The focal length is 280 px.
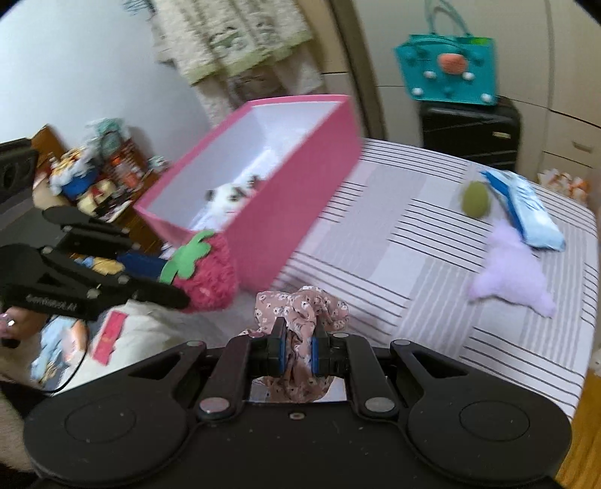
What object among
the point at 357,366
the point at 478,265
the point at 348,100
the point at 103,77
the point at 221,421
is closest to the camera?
the point at 221,421

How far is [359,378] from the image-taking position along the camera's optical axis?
0.220 ft

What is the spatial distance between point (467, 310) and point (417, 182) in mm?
200

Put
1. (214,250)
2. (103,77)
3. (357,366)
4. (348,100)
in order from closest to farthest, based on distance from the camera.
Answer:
(357,366) → (214,250) → (348,100) → (103,77)

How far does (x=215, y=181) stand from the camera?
457mm

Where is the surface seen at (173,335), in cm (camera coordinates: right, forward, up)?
(-34.9, 73.1, -21.1)

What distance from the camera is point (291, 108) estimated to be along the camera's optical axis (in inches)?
16.70

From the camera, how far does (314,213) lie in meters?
0.360

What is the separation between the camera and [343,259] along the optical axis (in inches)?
12.65

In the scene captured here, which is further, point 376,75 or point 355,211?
point 376,75

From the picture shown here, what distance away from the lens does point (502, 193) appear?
0.294 meters

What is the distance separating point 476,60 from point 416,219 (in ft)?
2.137

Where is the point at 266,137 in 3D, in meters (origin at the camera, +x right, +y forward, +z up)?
(-0.058, 0.517, 0.245)

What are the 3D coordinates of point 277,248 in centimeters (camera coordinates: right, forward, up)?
(-2.1, 31.9, 1.5)

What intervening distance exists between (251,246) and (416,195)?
22.6cm

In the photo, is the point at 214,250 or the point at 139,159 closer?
the point at 214,250

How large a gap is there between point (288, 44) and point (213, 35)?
0.324 m

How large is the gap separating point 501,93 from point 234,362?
1140 millimetres

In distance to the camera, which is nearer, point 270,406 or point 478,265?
point 270,406

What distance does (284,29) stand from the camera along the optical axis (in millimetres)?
834

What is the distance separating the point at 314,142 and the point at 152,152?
1.383 m

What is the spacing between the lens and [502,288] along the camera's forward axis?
0.197 m

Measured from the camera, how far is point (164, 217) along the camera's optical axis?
1.301 ft
